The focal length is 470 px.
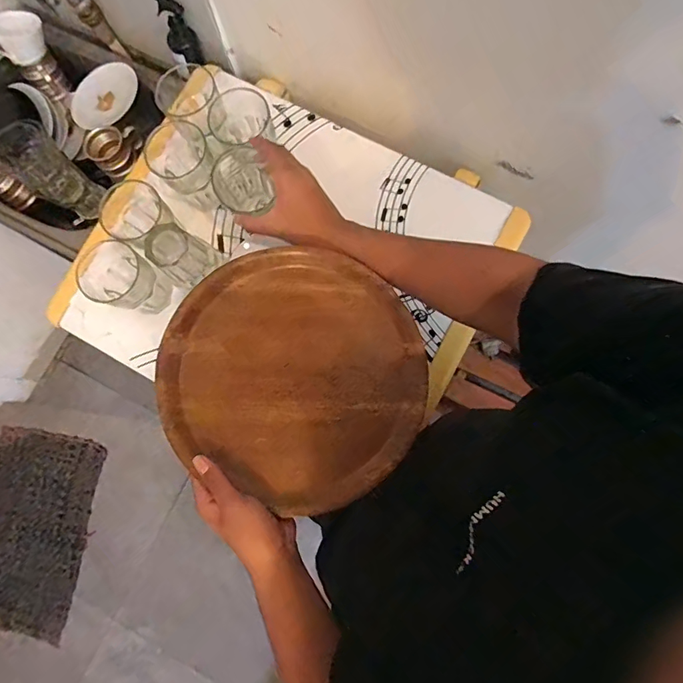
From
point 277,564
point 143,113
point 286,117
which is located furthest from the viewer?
point 143,113

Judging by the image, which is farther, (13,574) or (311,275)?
(13,574)

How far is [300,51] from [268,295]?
0.457 metres

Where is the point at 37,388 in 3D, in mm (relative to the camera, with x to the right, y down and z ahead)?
(-987, 153, 1519)

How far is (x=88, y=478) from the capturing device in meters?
1.498

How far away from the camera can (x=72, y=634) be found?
1.430 m

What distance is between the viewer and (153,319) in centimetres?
74.5

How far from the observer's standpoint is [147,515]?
4.790ft

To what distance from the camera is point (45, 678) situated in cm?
140.7

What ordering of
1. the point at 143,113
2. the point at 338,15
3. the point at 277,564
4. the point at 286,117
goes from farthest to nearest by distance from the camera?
the point at 143,113
the point at 286,117
the point at 338,15
the point at 277,564

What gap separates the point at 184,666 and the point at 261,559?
3.977 feet

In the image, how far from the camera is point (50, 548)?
4.815ft

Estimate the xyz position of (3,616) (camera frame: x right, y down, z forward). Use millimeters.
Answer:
(-1048, 852, 1448)

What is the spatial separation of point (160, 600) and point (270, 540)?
1.210 meters

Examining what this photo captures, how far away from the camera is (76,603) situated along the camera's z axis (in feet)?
4.737

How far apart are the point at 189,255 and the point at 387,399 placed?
1.149 feet

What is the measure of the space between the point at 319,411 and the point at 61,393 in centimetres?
134.1

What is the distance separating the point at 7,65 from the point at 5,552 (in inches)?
54.86

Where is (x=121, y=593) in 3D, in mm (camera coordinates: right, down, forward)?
(-681, 777, 1443)

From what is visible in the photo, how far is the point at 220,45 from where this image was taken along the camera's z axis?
2.631 ft

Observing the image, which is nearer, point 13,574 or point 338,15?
point 338,15

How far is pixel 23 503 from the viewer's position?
4.905 ft

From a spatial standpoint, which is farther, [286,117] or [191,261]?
[286,117]
